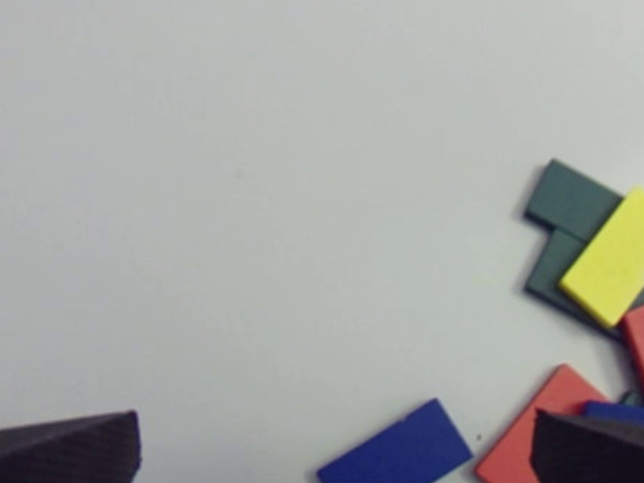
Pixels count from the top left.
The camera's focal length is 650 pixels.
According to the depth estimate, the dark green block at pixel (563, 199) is 0.193 metres from the camera.
